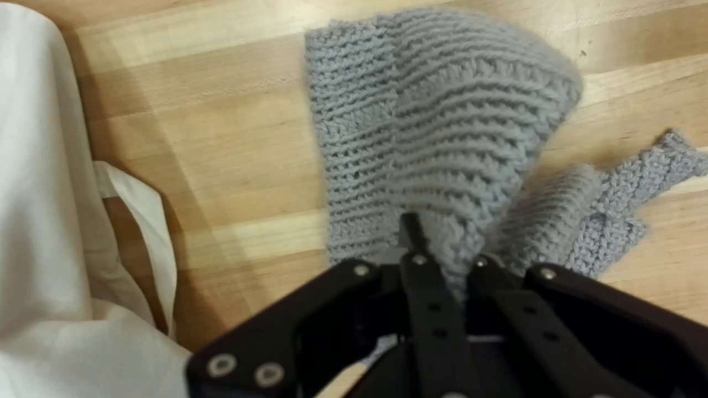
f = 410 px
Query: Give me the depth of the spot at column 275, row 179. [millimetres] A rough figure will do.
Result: About 258 millimeters
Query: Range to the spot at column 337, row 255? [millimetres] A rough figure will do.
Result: About 256 millimeters
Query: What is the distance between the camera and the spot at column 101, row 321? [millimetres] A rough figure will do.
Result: About 219 millimeters
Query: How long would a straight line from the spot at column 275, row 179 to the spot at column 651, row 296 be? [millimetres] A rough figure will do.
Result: About 262 millimeters
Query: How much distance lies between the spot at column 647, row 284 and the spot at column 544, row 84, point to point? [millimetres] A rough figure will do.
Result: About 207 millimeters
